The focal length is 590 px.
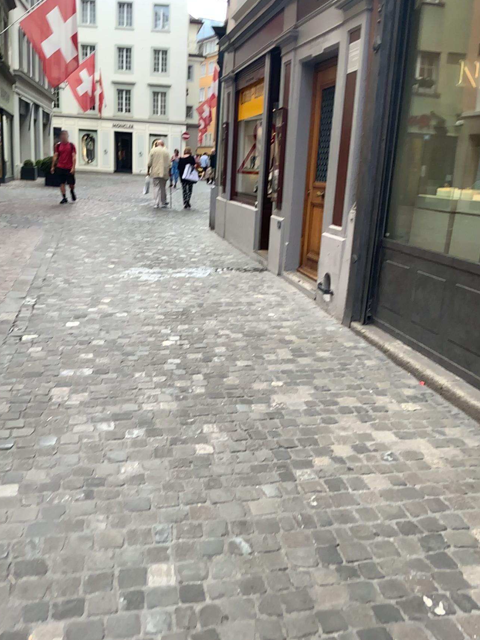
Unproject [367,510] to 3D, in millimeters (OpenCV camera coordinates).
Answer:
(512, 763, 2391)

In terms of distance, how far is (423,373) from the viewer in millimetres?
3788

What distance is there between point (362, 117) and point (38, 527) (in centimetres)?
361

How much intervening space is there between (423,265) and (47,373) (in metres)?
2.57

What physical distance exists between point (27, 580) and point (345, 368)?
256cm

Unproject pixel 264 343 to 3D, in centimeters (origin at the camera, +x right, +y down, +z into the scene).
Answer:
(18, 17, 441)

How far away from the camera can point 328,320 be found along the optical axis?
16.3 feet

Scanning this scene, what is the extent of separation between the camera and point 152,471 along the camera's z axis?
8.61 ft

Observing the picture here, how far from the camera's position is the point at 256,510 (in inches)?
92.5

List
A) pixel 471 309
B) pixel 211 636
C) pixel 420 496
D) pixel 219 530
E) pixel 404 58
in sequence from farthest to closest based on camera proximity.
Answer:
pixel 404 58, pixel 471 309, pixel 420 496, pixel 219 530, pixel 211 636

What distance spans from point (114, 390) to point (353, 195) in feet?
7.89

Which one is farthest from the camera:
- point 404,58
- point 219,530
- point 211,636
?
point 404,58

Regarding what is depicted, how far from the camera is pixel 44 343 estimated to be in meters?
4.30

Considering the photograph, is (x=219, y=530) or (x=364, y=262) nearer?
(x=219, y=530)

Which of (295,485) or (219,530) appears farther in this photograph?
(295,485)

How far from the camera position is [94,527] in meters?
2.23

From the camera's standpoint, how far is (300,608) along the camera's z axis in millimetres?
1850

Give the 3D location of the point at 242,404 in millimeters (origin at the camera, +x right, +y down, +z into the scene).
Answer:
(13, 482, 3402)

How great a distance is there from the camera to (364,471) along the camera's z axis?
2686 mm

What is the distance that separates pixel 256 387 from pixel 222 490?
1213mm

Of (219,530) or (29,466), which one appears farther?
(29,466)

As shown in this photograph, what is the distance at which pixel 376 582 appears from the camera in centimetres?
198

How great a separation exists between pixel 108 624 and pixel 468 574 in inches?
47.1
